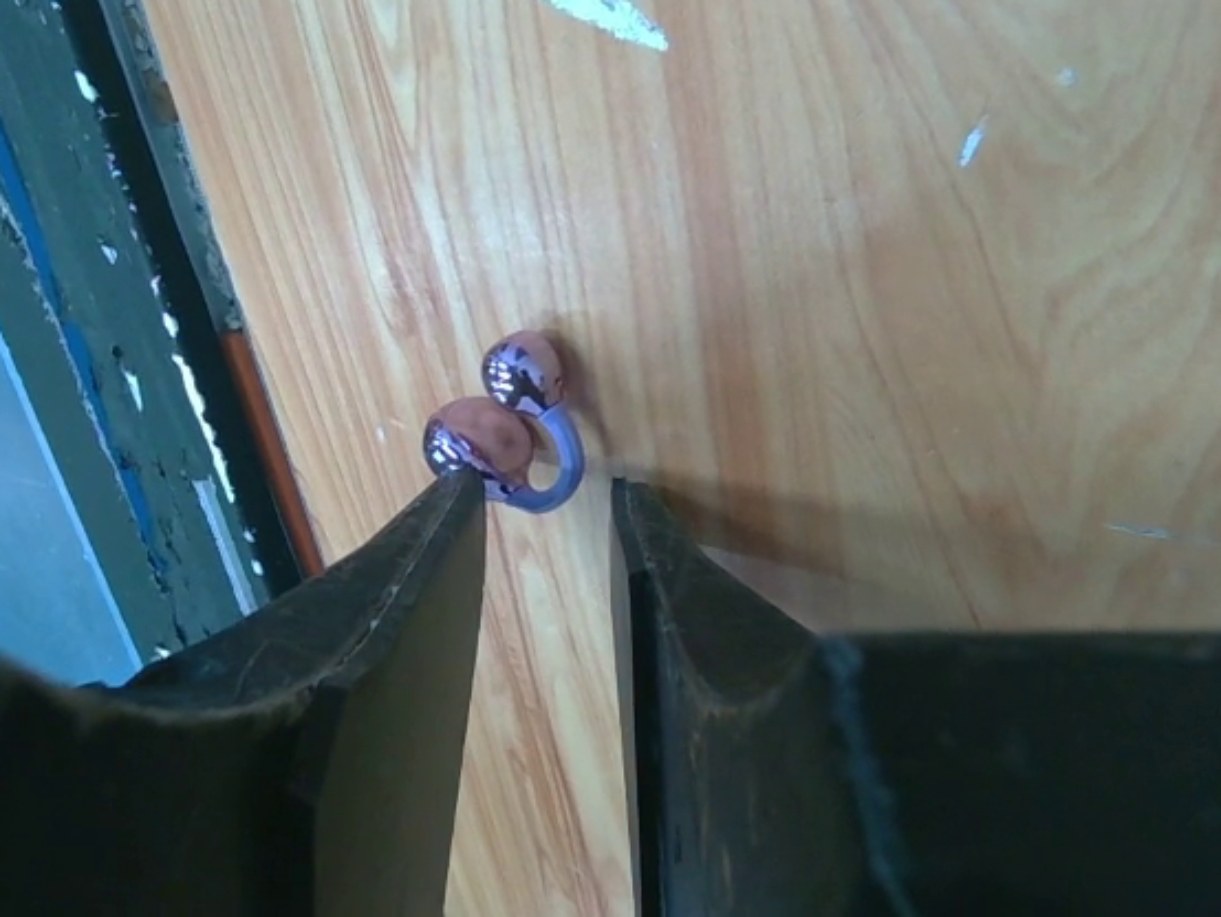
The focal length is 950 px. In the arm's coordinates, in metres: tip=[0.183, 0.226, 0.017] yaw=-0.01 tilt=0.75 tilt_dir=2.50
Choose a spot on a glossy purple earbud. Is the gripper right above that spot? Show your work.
Glossy purple earbud: pixel (479, 433)
Where the gripper would land: (567, 481)
Offset right in the image ~ -0.011 m
Offset up in the image ~ 0.008 m
Image right, in the arm's axes = (cos(yaw), sin(yaw)) = (cos(-0.01), sin(-0.01)) = (1.000, -0.010)
Image up, in the arm's axes = (-sin(yaw), cos(yaw)) = (0.010, 1.000)
Move = offset right * image right + offset up * image up = -0.011 * (1.000, -0.010) + 0.008 * (0.010, 1.000) = (-0.011, 0.008) m
Goal = tip + move = (0.183, 0.226) + (-0.011, 0.008) = (0.172, 0.234) m
Distance to move = sqrt((-0.011)**2 + 0.008**2) = 0.014 m
Lined up (within 0.02 m)? 0.014 < 0.02, so yes
